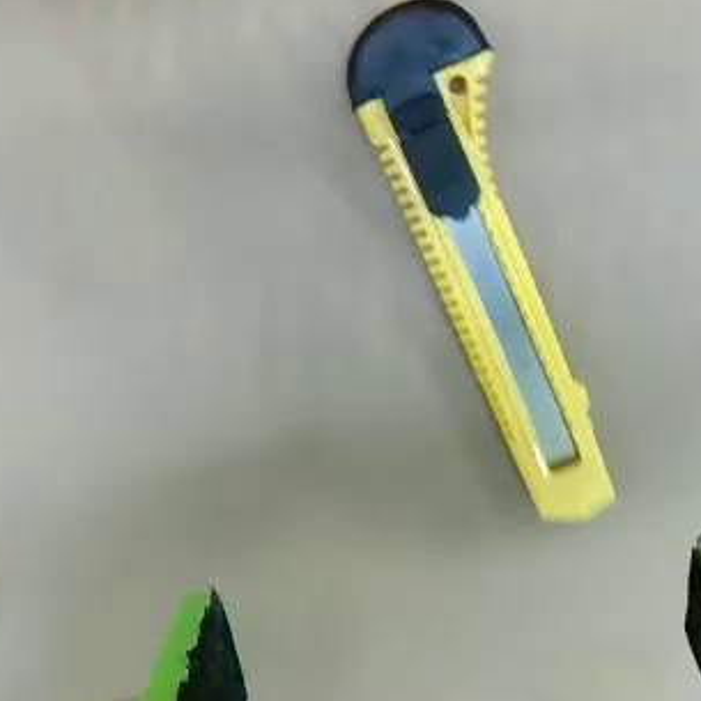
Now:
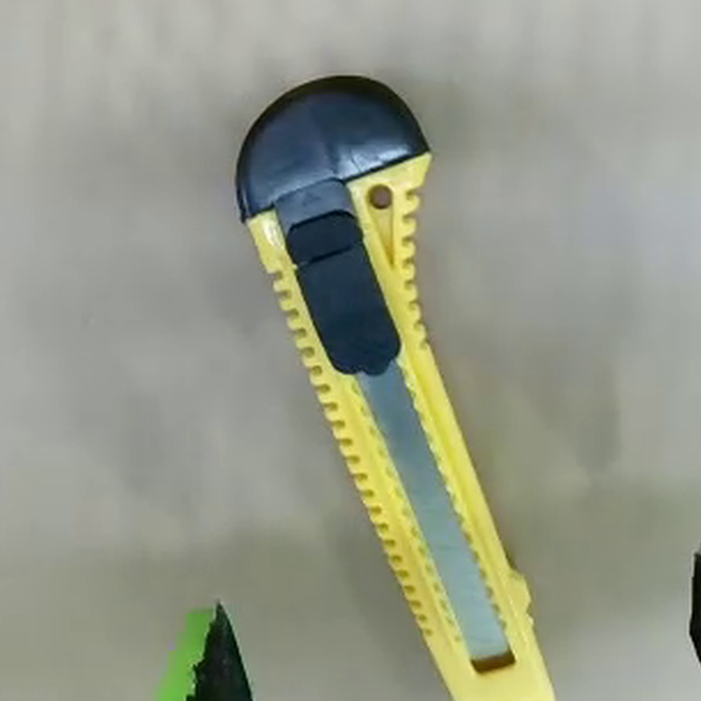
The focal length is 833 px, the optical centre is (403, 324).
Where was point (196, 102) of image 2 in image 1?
[307, 26]
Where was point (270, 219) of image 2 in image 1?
[376, 104]
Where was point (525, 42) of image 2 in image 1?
out of view
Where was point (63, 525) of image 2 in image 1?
[199, 383]
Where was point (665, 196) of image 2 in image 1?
[663, 79]
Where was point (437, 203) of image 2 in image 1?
[499, 92]
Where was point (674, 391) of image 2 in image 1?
[684, 229]
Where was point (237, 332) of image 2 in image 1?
[347, 202]
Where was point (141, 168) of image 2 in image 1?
[265, 80]
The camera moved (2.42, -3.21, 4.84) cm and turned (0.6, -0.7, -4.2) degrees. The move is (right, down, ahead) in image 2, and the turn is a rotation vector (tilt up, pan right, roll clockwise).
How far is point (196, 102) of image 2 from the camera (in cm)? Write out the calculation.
Same point in image 1: (307, 26)
Lens distortion: too large to triangulate
Depth: about 15.6 cm
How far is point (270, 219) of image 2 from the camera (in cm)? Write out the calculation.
Same point in image 1: (376, 104)
Lens distortion: small
Without the rotation = (376, 104) rotated by (-0.6, 0.7, 4.2) degrees = (402, 112)
Parallax in x = 402 - 270 = 132 px
Pixels from centre = 402 - 403 = -1 px
Depth = (focal length * move right - pixels from centre * move ahead) / parallax = (833 * 2.42 - (-1) * 4.84) / 132 = (2015.86 - (-4.84)) / 132 = 2020.7 / 132 = 15.3 cm
